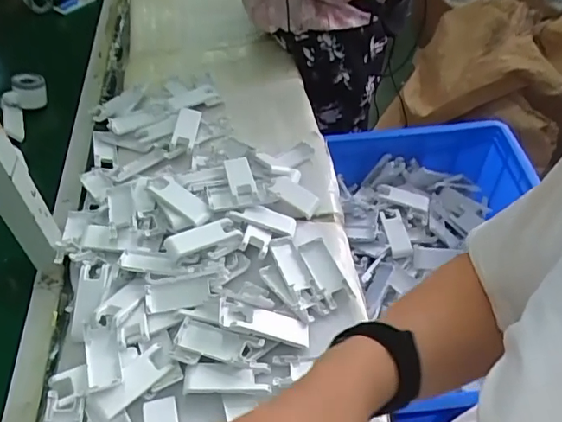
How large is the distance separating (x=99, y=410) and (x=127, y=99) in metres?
0.537

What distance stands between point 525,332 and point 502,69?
4.598 feet

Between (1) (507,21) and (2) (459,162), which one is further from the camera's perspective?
(1) (507,21)

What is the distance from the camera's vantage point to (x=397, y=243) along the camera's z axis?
38.08 inches

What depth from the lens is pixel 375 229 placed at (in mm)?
980

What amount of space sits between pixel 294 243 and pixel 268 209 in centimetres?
6.5

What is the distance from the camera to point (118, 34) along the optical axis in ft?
3.492

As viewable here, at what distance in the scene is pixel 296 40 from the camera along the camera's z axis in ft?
3.396

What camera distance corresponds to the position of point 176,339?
0.632 metres

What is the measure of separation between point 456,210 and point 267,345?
550 millimetres

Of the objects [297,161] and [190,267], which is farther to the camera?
[297,161]

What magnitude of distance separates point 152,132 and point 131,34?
0.334 meters

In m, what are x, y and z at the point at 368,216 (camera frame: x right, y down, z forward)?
(0.168, 0.011, 0.996)

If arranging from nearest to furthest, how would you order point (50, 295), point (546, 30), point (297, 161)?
1. point (50, 295)
2. point (297, 161)
3. point (546, 30)

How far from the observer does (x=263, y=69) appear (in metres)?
1.022

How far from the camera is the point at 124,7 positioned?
106.8cm

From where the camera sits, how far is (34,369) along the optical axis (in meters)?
0.634

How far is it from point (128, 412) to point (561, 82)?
1.540 metres

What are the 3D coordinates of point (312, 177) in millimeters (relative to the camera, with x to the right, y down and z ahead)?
(52, -55, 854)

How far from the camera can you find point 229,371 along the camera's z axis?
2.035ft

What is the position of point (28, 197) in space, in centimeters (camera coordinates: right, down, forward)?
(-31.0, -1.6, 63.4)

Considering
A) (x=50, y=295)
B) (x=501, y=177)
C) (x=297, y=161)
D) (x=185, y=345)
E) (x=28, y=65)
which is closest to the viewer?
(x=185, y=345)
